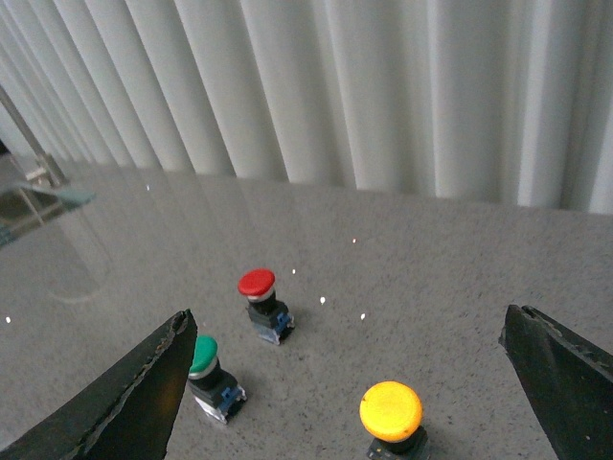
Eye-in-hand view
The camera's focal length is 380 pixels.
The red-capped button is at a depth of 367 millimeters.
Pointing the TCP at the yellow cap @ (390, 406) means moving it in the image down.
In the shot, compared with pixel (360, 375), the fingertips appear higher.
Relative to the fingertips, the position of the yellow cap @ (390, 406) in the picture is lower.
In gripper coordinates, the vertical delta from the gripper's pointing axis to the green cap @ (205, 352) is 167 millimeters down.
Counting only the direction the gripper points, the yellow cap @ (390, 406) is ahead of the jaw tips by 74 millimeters.
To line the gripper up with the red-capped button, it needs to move 59 millimeters to the left.
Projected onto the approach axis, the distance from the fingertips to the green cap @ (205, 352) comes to 143 millimeters.
